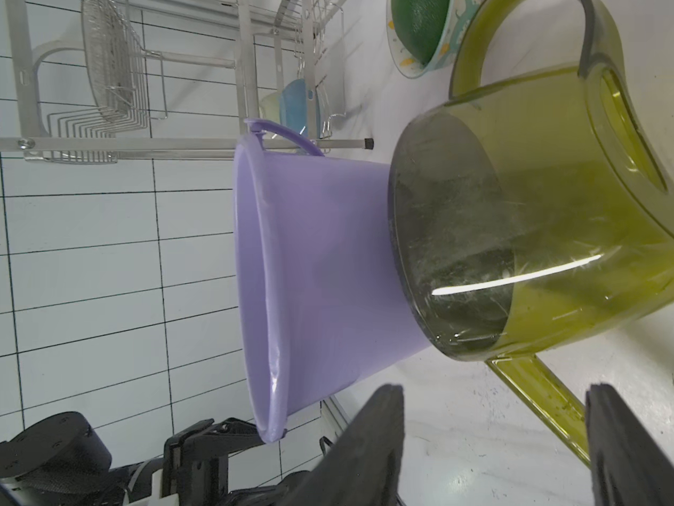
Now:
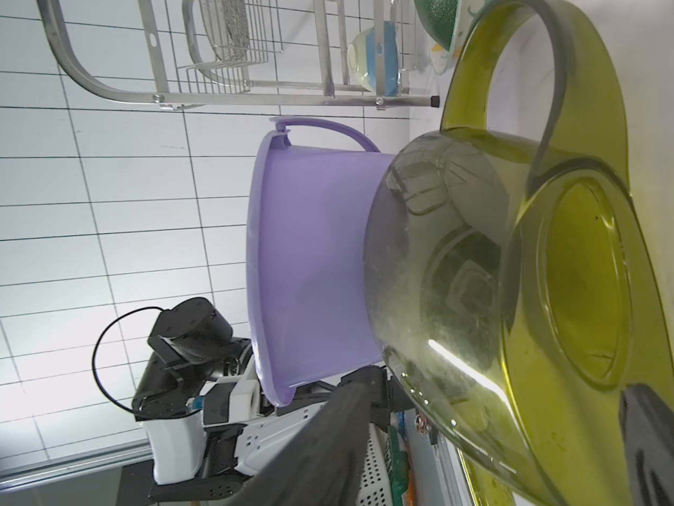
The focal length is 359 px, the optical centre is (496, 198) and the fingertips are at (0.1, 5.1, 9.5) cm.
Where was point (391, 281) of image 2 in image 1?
[451, 196]
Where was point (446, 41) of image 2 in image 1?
[428, 46]
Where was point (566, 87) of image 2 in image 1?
[592, 20]
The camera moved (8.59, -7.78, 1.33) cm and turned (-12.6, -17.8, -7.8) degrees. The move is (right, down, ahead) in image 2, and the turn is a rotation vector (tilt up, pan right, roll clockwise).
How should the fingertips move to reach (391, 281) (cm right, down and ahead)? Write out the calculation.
Match in image 1: (451, 196)
Lens distortion: small
Corrected for the turn = (451, 196) rotated by (12.6, 17.8, 7.8) degrees = (570, 116)
Disparity in x = 570 - 391 = 179 px
Pixels from centre = 570 - 496 = 74 px
Depth = (focal length · move right - pixels from centre · move ahead) / disparity = (359 · 8.59 - 74 · 1.33) / 179 = (3083.81 - 98.42) / 179 = 2985.39 / 179 = 16.7 cm
Right of the camera ≈ -4.9 cm
Down from the camera ≈ 3.6 cm
Offset = (right, down, depth) - fingertips = (-4.9, 3.6, 16.7) - (0.1, 5.1, 9.5) = (-5.0, -1.5, 7.2) cm
Between the fingers? no
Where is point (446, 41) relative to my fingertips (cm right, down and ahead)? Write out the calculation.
Match in image 1: (428, 46)
Lens distortion: small
Corrected for the turn = (428, 46) rotated by (12.6, 17.8, 7.8) degrees = (569, -60)
Disparity in x = 569 - 446 = 123 px
Pixels from centre = 569 - 496 = 73 px
Depth = (focal length · move right - pixels from centre · move ahead) / disparity = (359 · 8.59 - 73 · 1.33) / 123 = (3083.81 - 97.09) / 123 = 2986.72 / 123 = 24.3 cm
Right of the camera ≈ -3.4 cm
Down from the camera ≈ -9.9 cm
Offset = (right, down, depth) - fingertips = (-3.4, -9.9, 24.3) - (0.1, 5.1, 9.5) = (-3.5, -15.0, 14.8) cm
Between the fingers? no
